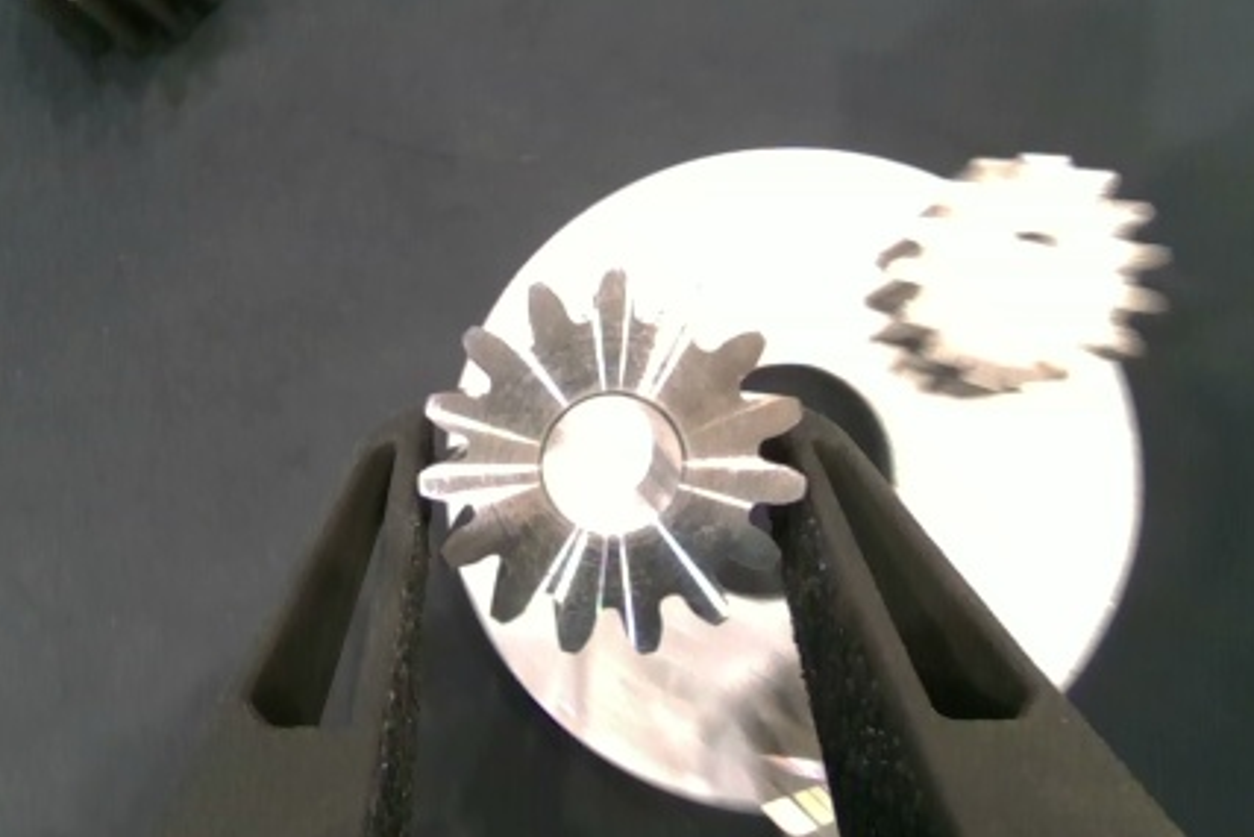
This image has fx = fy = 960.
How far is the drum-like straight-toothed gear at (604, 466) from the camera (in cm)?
10.5
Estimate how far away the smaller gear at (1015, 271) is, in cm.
16.8
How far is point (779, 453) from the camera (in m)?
0.111
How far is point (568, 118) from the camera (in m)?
0.206
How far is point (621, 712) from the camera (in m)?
0.201
